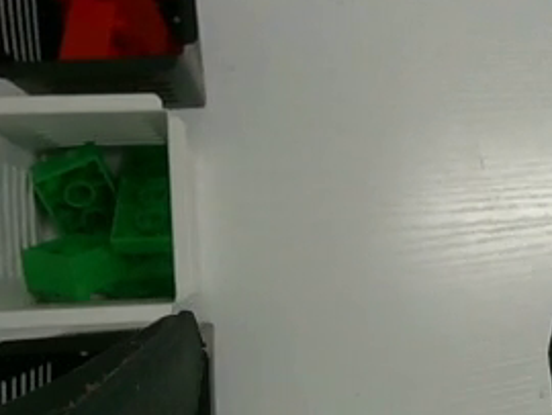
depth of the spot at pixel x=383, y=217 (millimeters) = 419
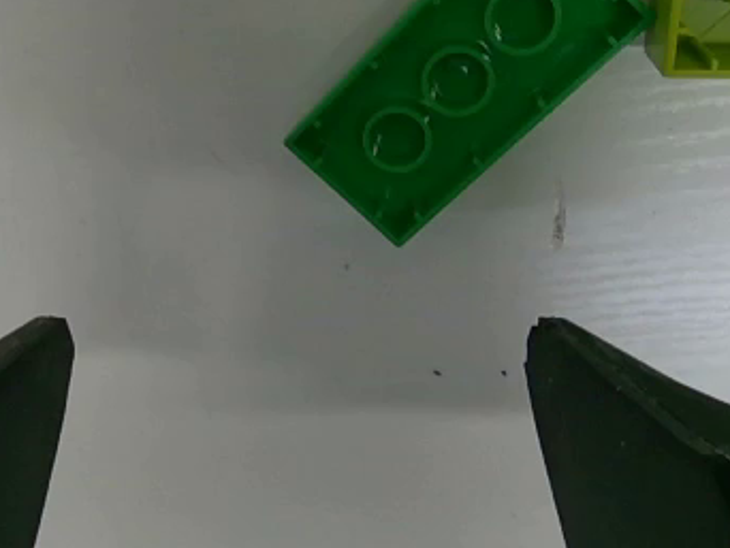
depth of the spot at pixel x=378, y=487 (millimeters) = 214
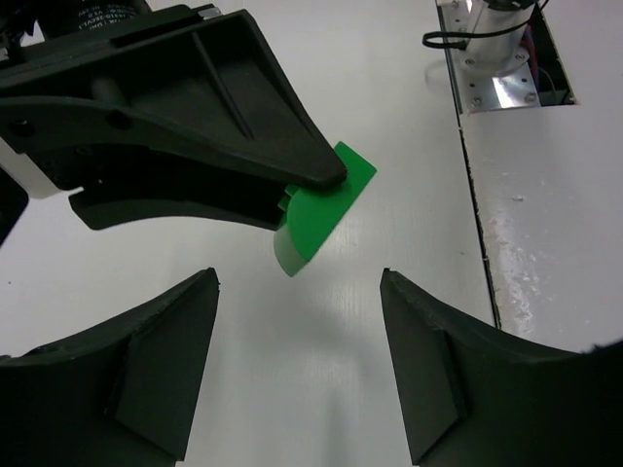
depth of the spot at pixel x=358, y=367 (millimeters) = 349
